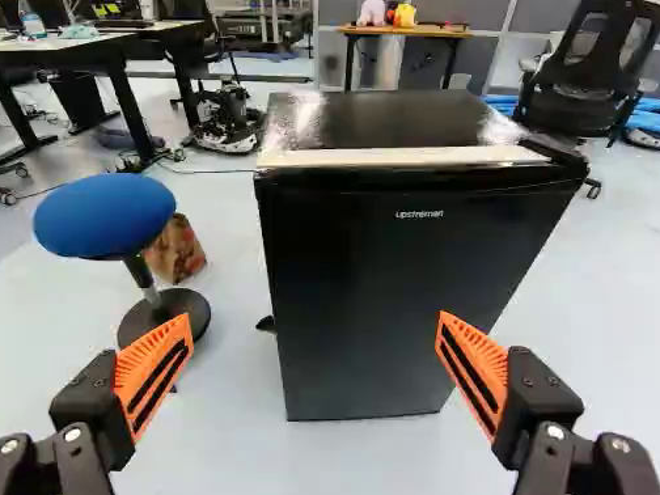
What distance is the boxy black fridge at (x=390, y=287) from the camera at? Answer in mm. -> 552mm.
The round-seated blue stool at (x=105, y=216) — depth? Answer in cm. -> 67.8cm.
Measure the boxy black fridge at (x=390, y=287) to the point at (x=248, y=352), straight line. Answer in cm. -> 69.7cm.
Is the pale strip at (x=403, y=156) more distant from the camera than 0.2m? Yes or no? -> Yes.
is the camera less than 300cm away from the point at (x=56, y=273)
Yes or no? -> Yes.
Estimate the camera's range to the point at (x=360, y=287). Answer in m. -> 0.546m.
